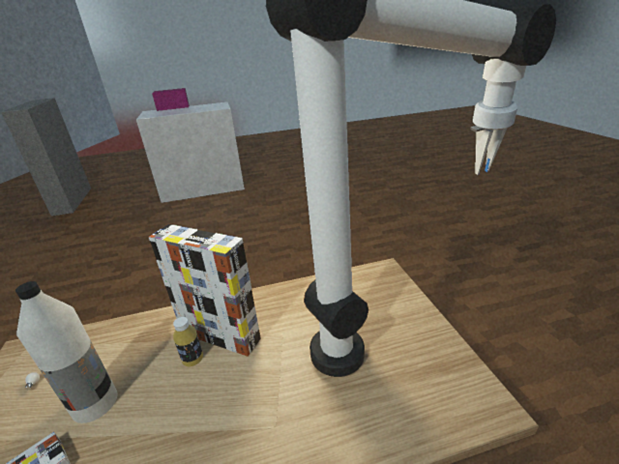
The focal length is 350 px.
distance from camera to the bottle at <64, 354> (mm):
623
distance from camera to the box at <209, 285> (mm):
749
distance from camera to the surface at <339, 316> (mm):
675
distance from camera to the surface at <574, 228> (mm):
2337
